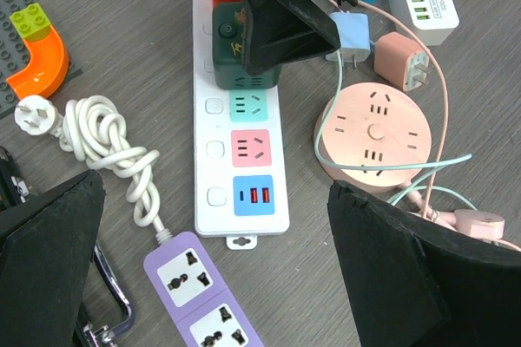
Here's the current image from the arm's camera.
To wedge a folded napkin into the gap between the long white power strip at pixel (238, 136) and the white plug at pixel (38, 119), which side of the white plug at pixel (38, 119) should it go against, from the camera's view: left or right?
right
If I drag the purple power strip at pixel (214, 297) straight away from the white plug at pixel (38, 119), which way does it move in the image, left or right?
right
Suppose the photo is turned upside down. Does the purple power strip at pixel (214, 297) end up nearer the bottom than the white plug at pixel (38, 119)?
no
